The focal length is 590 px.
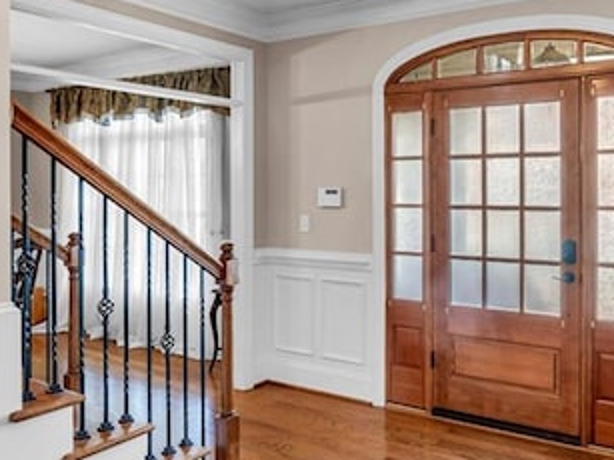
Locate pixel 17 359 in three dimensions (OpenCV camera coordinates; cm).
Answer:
(-84, 38, 202)

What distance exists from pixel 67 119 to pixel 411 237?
419 centimetres

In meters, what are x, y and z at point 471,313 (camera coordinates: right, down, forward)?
(1.03, 0.52, 3.61)

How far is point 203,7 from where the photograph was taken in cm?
408

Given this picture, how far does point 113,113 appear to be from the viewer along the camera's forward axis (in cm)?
606

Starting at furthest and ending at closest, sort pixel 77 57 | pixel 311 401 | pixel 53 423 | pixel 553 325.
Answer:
pixel 77 57 → pixel 311 401 → pixel 553 325 → pixel 53 423

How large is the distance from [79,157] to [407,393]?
2.61 metres

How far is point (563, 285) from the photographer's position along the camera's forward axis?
10.5 ft

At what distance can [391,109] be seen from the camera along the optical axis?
391cm

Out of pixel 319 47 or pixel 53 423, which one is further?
pixel 319 47

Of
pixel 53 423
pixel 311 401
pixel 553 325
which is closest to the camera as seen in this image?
pixel 53 423

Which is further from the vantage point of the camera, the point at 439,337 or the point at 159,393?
the point at 159,393

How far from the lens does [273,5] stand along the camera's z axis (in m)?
4.19

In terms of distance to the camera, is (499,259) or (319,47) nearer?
(499,259)

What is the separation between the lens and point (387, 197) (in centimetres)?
395

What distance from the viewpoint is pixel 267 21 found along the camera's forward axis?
4.47 m

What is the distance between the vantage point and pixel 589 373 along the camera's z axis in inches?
124

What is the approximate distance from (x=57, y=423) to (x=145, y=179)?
13.0 ft

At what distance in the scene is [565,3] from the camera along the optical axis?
10.2 ft

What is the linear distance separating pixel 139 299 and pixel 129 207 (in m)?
3.77

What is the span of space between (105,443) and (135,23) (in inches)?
97.9

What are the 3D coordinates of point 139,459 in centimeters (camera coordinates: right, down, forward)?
(-59, 85, 243)

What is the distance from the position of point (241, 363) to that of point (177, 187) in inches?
73.0
